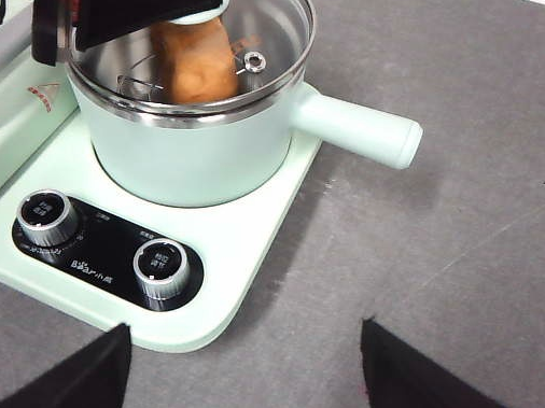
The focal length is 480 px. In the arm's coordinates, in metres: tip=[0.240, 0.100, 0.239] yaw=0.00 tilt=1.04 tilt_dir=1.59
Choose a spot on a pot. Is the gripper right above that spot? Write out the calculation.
Pot: pixel (184, 153)
Going straight down, the gripper lands: below the picture
Error right in the picture ≈ -0.041 m
Error up in the picture ≈ 0.161 m
Picture right, in the arm's axes = (cos(yaw), sin(yaw)) = (cos(0.00), sin(0.00)) = (1.000, 0.000)
Picture up, in the arm's axes = (-sin(yaw), cos(yaw)) = (0.000, 1.000)
Move = error right × picture right + error up × picture up = -0.041 × (1.000, 0.000) + 0.161 × (0.000, 1.000) = (-0.041, 0.161) m
Target = tip + move = (0.240, 0.100) + (-0.041, 0.161) = (0.199, 0.261) m
Distance to move = √((-0.041)² + 0.161²) = 0.166 m
Lined up (within 0.02 m)? 0.166 ≥ 0.02, so no
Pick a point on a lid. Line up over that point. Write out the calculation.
Lid: pixel (264, 13)
Going straight down, the gripper lands: below the picture
Error right in the picture ≈ 0.009 m
Error up in the picture ≈ 0.264 m
Picture right, in the arm's axes = (cos(yaw), sin(yaw)) = (cos(0.00), sin(0.00)) = (1.000, 0.000)
Picture up, in the arm's axes = (-sin(yaw), cos(yaw)) = (0.000, 1.000)
Move = error right × picture right + error up × picture up = 0.009 × (1.000, 0.000) + 0.264 × (0.000, 1.000) = (0.009, 0.264) m
Target = tip + move = (0.240, 0.100) + (0.009, 0.264) = (0.249, 0.364) m
Distance to move = √(0.009² + 0.264²) = 0.264 m
Lined up to begin with (within 0.02 m)? 0.264 ≥ 0.02, so no
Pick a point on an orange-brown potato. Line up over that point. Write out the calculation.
Orange-brown potato: pixel (196, 60)
Going straight down, the gripper lands: below the picture
Error right in the picture ≈ -0.035 m
Error up in the picture ≈ 0.217 m
Picture right, in the arm's axes = (cos(yaw), sin(yaw)) = (cos(0.00), sin(0.00)) = (1.000, 0.000)
Picture up, in the arm's axes = (-sin(yaw), cos(yaw)) = (0.000, 1.000)
Move = error right × picture right + error up × picture up = -0.035 × (1.000, 0.000) + 0.217 × (0.000, 1.000) = (-0.035, 0.217) m
Target = tip + move = (0.240, 0.100) + (-0.035, 0.217) = (0.205, 0.317) m
Distance to move = √((-0.035)² + 0.217²) = 0.220 m
Lined up to begin with (within 0.02 m)? 0.220 ≥ 0.02, so no
